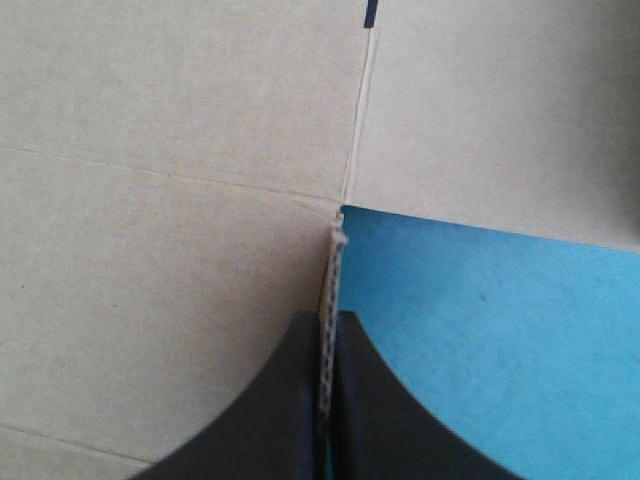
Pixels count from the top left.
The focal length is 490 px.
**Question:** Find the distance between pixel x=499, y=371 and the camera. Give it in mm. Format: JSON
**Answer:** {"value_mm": 212}

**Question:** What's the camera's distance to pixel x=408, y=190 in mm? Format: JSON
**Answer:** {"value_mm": 208}

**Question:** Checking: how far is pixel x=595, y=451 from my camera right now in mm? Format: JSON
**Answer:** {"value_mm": 213}

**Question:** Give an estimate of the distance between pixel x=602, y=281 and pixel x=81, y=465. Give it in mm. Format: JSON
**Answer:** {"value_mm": 233}

